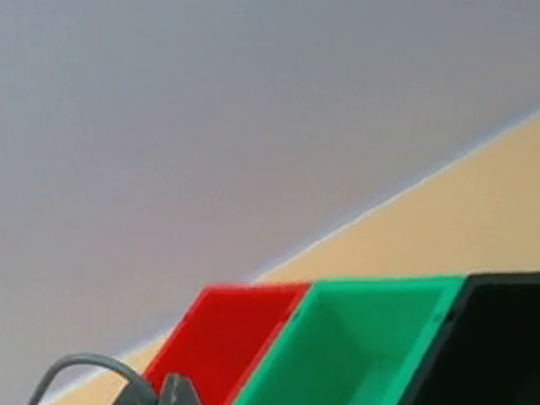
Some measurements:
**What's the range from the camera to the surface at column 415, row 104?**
around 71.6 cm

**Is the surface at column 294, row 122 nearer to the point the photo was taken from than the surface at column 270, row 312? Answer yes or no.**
no

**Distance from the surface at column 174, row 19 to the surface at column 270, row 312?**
around 25.3 cm

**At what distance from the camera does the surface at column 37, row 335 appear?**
around 78.6 cm

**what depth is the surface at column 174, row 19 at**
around 66.6 cm

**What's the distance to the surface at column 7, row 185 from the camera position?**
around 71.4 cm

